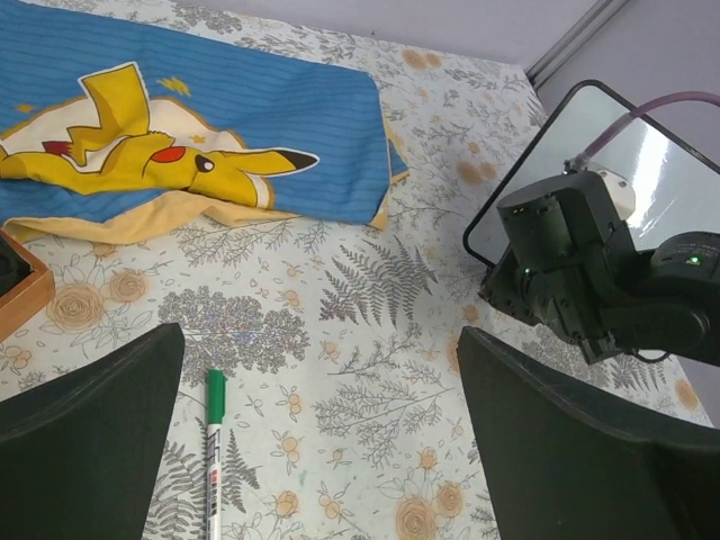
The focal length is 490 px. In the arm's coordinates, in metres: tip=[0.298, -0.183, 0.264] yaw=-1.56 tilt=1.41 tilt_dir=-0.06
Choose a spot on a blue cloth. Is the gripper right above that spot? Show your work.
Blue cloth: at (17, 47)
Where the gripper would land: (183, 459)
Gap right in the image ≈ -0.198 m
Gap up in the image ≈ 0.327 m
Image right, in the arm's axes = (cos(yaw), sin(yaw)) = (cos(-1.56), sin(-1.56)) = (0.011, -1.000)
Image up, in the arm's axes = (-sin(yaw), cos(yaw)) = (1.000, 0.011)
Move = gap right × image right + gap up × image up = -0.198 × (0.011, -1.000) + 0.327 × (1.000, 0.011) = (0.325, 0.202) m
Target = tip + move = (0.298, -0.183) + (0.325, 0.202) = (0.623, 0.019) m
Distance to move = √(0.325² + 0.202²) = 0.383 m
Lined up (within 0.02 m)? 0.383 ≥ 0.02, so no
